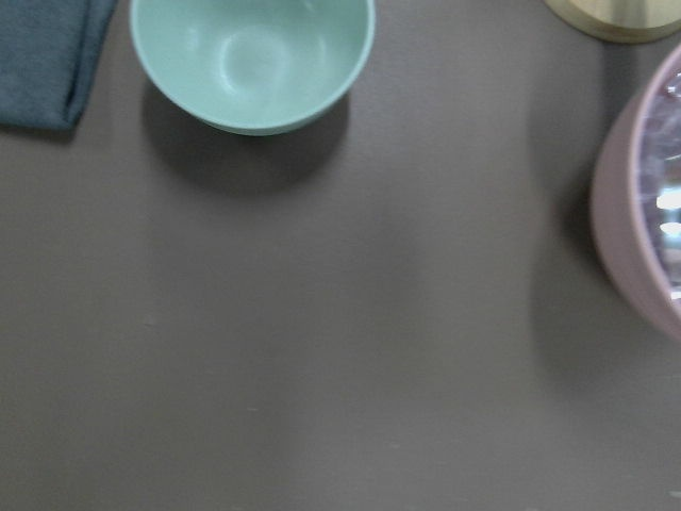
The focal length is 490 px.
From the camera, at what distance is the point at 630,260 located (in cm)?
24.0

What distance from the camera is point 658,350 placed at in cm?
32.2

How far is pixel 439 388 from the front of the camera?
31.0cm

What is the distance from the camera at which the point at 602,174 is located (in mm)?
262

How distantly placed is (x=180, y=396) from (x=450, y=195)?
21.4cm

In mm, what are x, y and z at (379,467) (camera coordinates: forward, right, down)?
(303, 23, 132)

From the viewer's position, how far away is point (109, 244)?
1.013 feet

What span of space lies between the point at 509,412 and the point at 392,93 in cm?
22.2

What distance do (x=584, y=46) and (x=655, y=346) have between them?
21.1 centimetres

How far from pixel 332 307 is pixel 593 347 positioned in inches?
6.74

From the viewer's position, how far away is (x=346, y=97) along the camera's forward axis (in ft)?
1.08

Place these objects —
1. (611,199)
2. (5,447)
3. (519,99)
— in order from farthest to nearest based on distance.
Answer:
(519,99), (5,447), (611,199)

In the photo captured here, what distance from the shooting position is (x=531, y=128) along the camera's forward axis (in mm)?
335

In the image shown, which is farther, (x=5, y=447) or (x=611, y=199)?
(x=5, y=447)

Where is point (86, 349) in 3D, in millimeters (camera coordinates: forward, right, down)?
(300, -156, 59)

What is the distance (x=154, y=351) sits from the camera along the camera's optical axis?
30.3 cm

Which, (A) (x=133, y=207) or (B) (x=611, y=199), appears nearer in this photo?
(B) (x=611, y=199)

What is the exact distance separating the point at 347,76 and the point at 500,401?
22.1cm

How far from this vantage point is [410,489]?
302 millimetres

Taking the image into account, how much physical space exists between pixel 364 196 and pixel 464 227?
69 millimetres

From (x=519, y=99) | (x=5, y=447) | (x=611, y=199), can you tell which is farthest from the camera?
(x=519, y=99)

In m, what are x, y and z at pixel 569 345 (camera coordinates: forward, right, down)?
(0.318, 0.147, 0.059)
